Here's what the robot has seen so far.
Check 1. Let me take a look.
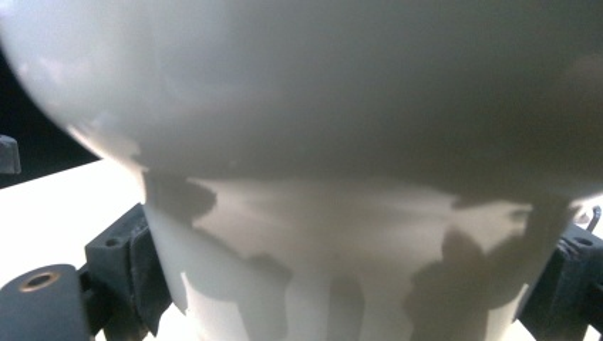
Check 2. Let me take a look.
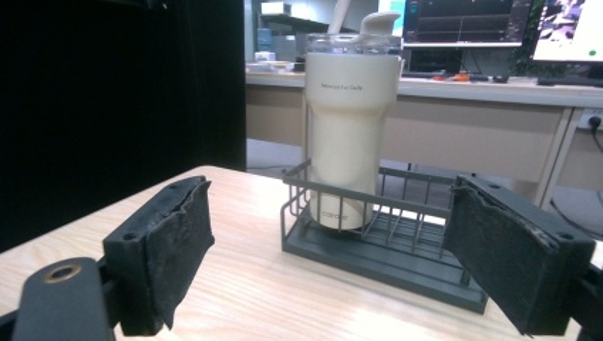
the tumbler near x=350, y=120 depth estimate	309 millimetres
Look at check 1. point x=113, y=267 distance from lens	63 millimetres
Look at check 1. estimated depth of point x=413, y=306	60 millimetres
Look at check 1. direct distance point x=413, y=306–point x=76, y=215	362 millimetres
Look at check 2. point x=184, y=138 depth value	1589 millimetres
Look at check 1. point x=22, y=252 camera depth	263 millimetres
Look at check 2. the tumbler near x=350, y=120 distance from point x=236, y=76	1268 millimetres
